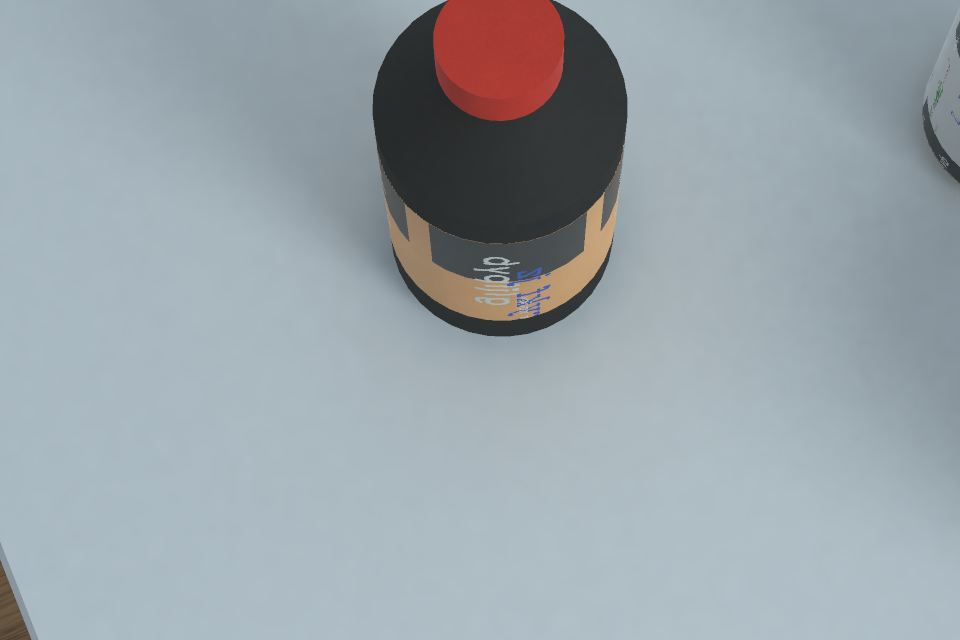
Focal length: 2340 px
Pixel column 289, row 353 and pixel column 467, row 192: which of them is farther from the lens? Answer: pixel column 289, row 353
Which is at less depth: the bottle at column 500, row 161 or pixel column 174, row 127? Answer: the bottle at column 500, row 161
Please give distance of pixel column 586, row 16 from the bottle at column 500, row 161. No need to be exact. Spell it out. Answer: one hundred thirty-eight millimetres
what is distance of pixel column 274, row 135 to the camera
No need to be exact. Spell it out. Answer: six hundred sixty-eight millimetres
Is pixel column 586, row 16 more than 390 millimetres from where the picture was taken? Answer: yes
What's the range from the camera to pixel column 367, row 132? No need to be exact. Spell it out. Answer: six hundred sixty-seven millimetres
